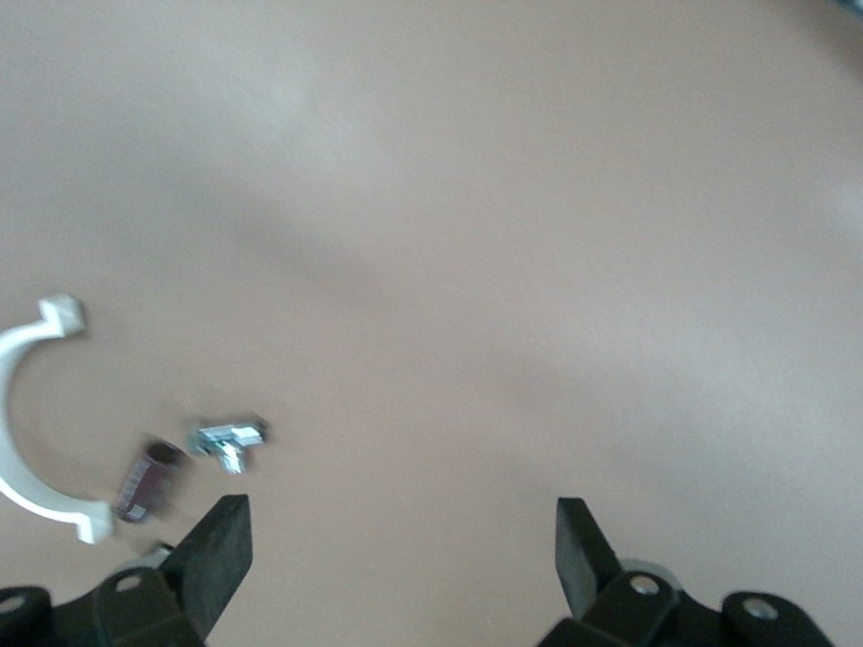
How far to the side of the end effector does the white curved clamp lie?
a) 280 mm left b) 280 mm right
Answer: a
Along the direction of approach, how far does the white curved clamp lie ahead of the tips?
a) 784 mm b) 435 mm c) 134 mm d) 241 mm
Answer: d
